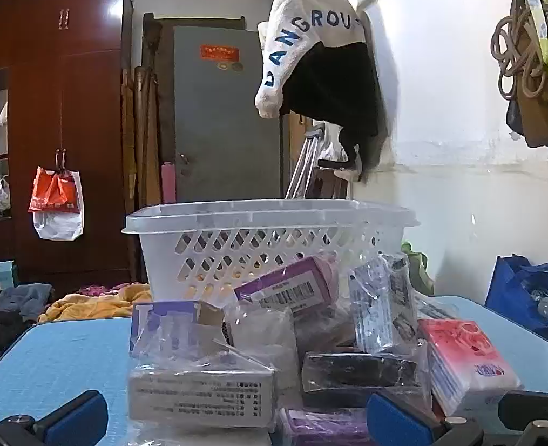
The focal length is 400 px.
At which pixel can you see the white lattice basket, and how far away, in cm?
(268,238), 35.6 cm

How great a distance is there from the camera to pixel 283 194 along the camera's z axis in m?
2.980

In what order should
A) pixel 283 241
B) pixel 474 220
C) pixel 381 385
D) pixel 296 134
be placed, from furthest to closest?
pixel 296 134, pixel 474 220, pixel 283 241, pixel 381 385

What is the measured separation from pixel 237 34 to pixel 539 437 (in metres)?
3.075

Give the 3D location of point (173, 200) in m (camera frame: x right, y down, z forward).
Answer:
(-0.709, -0.169, 2.800)

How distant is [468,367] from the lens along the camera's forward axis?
0.212 m

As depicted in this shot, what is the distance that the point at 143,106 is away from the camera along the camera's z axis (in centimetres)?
269.2

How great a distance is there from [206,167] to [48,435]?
280.2 centimetres

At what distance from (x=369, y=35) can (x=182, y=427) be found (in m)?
1.685

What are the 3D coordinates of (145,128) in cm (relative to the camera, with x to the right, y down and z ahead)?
(-88.4, -69.5, 270.2)

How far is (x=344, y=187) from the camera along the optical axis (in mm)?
1772

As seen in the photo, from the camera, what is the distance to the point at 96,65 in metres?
2.259

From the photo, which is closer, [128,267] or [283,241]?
[283,241]

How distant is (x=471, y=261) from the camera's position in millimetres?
1021

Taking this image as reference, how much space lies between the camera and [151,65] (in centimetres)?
281.4

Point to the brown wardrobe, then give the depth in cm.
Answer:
[74,80], 223.3 cm

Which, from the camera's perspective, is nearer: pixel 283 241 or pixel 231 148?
pixel 283 241

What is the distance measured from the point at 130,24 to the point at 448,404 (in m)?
3.161

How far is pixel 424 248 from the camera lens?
49.48 inches
